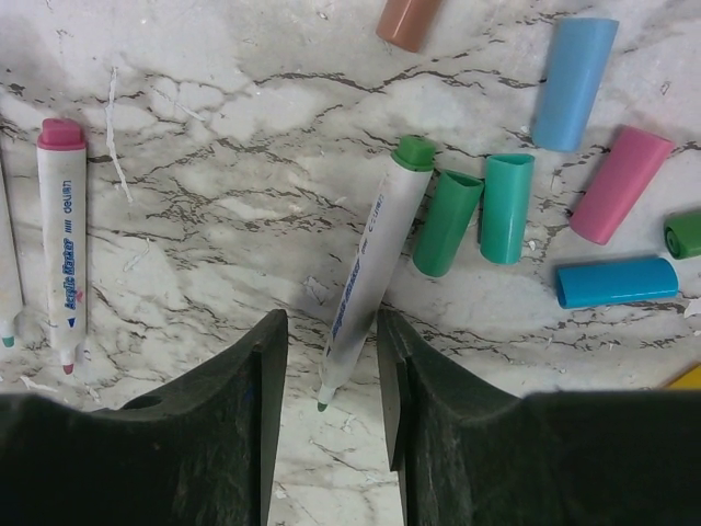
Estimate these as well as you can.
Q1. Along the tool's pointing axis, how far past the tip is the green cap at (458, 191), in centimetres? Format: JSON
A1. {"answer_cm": 1.0}

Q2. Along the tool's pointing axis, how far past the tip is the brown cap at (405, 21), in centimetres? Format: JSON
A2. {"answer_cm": 3.1}

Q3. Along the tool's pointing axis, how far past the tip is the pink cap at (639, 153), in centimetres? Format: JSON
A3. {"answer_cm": 0.8}

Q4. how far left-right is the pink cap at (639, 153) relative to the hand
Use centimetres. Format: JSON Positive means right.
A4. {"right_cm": 8.0}

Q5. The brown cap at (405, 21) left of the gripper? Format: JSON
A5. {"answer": false}

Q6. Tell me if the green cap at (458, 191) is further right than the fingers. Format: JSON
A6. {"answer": true}

